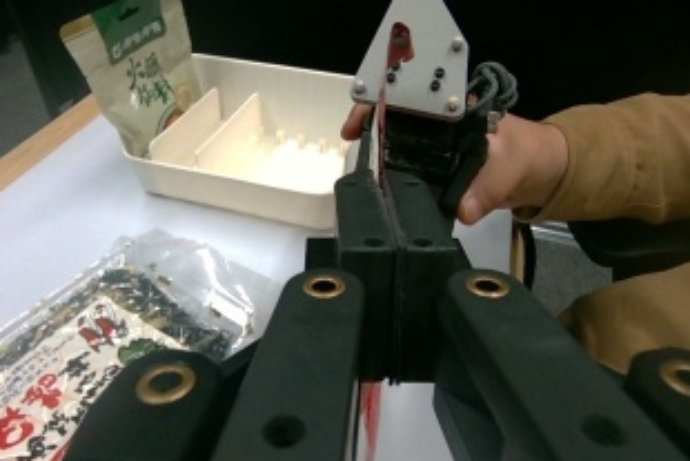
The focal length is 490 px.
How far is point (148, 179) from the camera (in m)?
0.466
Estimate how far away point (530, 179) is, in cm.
31.6
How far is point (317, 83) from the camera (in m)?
0.494
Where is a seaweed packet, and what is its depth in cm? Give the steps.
Location: (127, 41)
Edges: (117, 0), (172, 122)
Apparent size = √((172 − 117)² + (122 − 0)²) = 134 px
Physical size ≈ 12.0 cm
Distance = focal length × physical size / apparent size = 490 × 12.0 / 134 = 43.9 cm
